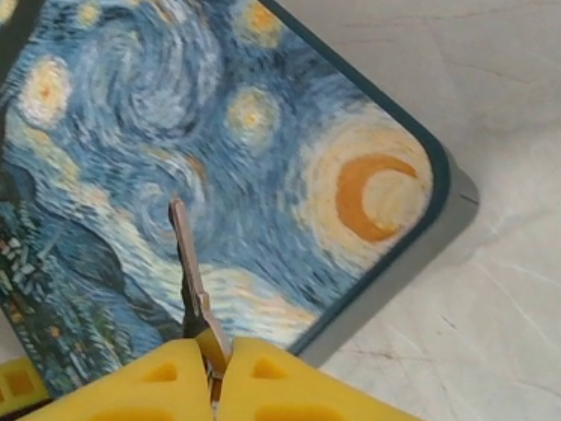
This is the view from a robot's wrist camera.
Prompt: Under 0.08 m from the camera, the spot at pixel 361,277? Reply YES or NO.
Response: NO

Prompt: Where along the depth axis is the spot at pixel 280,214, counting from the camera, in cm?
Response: It's 14.6 cm away.

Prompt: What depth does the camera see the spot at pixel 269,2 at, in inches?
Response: Depth: 5.9 in.

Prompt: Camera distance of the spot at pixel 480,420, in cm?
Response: Close to 19.9 cm.

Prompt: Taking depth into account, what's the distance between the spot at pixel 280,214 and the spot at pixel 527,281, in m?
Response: The distance is about 0.092 m.

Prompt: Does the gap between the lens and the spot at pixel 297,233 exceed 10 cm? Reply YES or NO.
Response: YES

